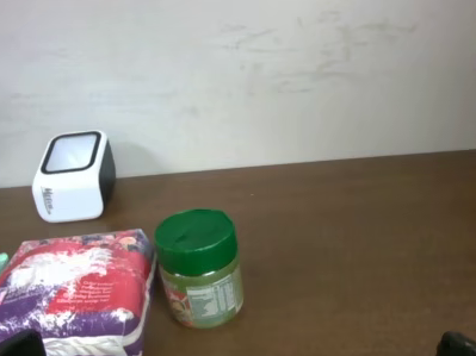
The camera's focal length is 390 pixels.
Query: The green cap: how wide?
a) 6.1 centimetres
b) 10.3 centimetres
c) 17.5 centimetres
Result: a) 6.1 centimetres
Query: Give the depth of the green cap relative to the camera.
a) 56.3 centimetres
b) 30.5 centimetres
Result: b) 30.5 centimetres
